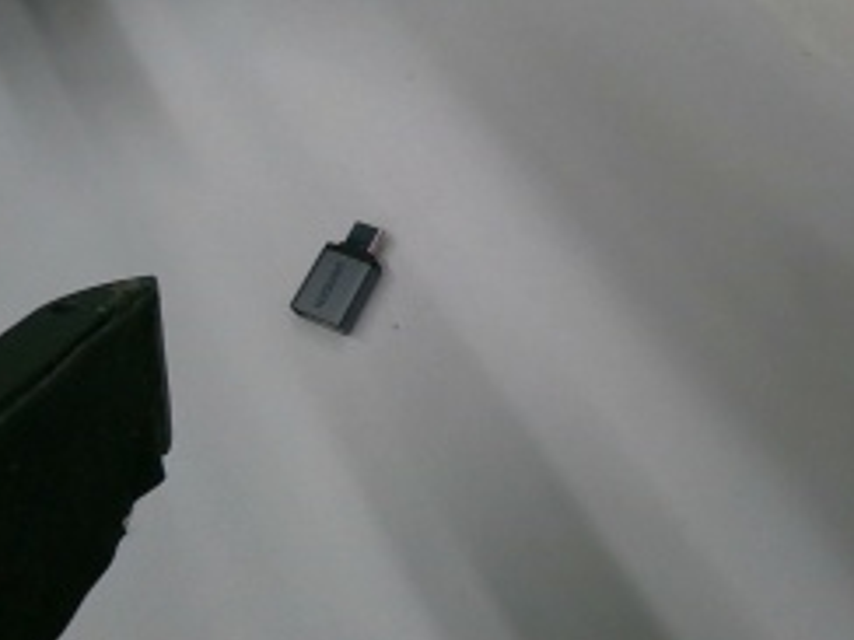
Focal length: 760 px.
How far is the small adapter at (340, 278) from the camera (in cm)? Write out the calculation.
Physical span ≈ 2.7 cm
Edge pixels: (319, 321), (368, 224)
Apparent span = √((368 − 319)² + (321 − 224)²) = 109 px
Depth = focal length × physical span ÷ apparent span = 760 × 2.7 ÷ 109 = 18.8 cm
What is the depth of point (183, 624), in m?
0.154
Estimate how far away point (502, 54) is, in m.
0.211
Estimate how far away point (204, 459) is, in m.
0.169
